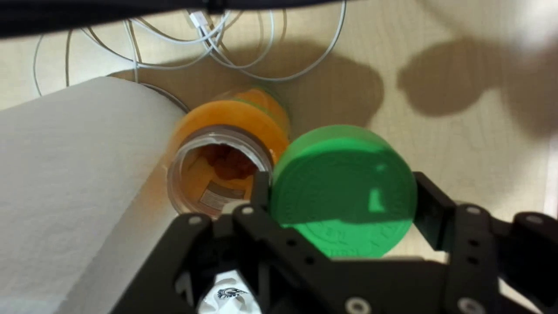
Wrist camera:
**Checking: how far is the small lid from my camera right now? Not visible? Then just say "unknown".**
147 millimetres

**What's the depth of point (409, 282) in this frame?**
87 millimetres

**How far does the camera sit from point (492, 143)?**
366 millimetres

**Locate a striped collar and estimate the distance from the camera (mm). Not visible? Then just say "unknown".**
unknown

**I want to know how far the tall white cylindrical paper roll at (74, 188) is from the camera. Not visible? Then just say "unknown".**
165 millimetres

